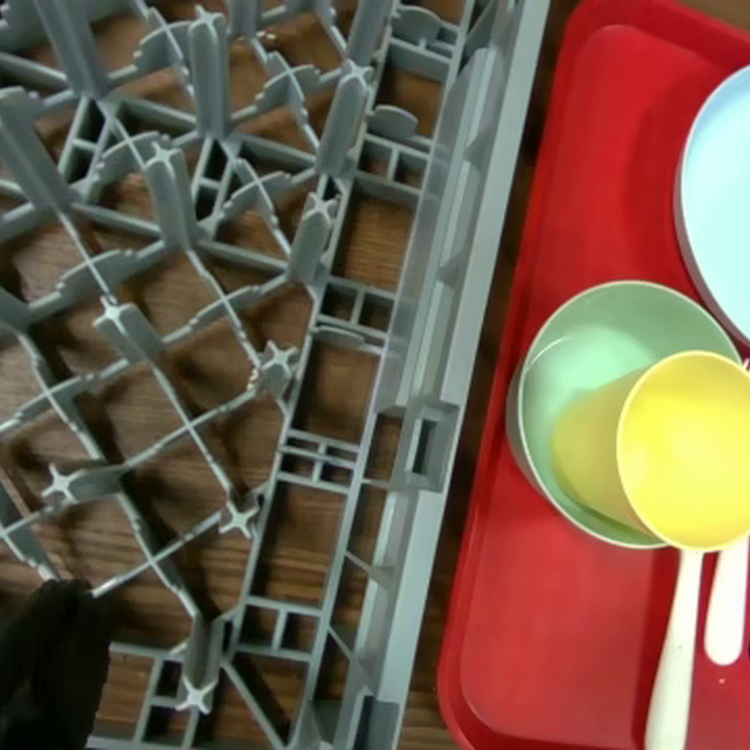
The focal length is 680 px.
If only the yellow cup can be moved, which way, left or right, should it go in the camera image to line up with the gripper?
Left.
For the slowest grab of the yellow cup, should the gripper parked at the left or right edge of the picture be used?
Left.
